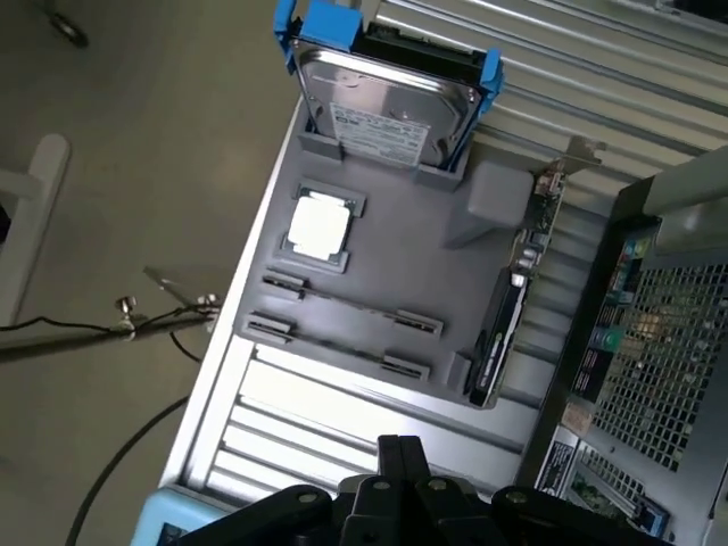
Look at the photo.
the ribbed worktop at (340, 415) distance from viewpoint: 0.367m
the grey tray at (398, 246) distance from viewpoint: 0.359m
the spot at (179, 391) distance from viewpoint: 1.231m
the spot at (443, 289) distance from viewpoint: 0.356m
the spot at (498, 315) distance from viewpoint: 0.283m
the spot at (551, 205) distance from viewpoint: 0.278m
